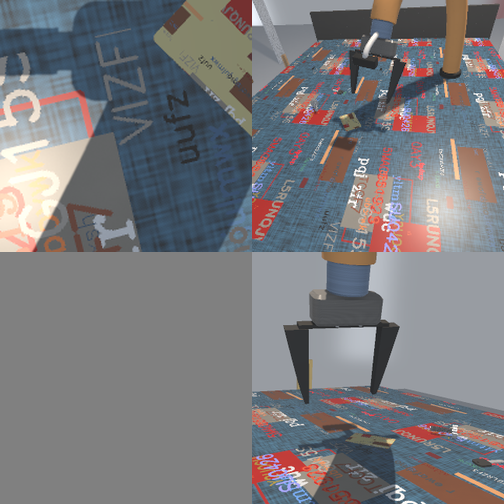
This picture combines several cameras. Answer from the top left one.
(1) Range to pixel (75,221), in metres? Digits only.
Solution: 0.219
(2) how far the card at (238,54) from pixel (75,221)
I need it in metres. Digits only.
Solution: 0.129
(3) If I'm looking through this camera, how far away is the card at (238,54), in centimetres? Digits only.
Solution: 21.3
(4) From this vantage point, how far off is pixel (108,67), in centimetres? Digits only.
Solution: 20.7
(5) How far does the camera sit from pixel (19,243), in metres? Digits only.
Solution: 0.218
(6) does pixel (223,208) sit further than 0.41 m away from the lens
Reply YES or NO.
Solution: NO
